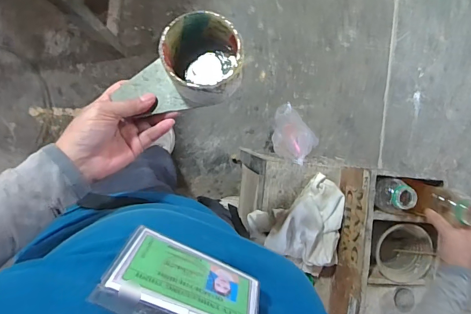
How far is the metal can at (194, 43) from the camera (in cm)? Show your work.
Edge pixels: (199, 10), (199, 107)
True size ~ 10.1 cm
Apparent size = 107 - 10 = 97 px
Focal length ~ 370 px
Distance = focal length * true size / apparent size = 370 * 10.1 / 97 = 38.5 cm
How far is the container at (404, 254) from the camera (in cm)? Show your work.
Edge pixels: (374, 255), (435, 255)
True size ~ 12.6 cm
Apparent size = 435 - 374 = 61 px
Distance = focal length * true size / apparent size = 370 * 12.6 / 61 = 76.4 cm
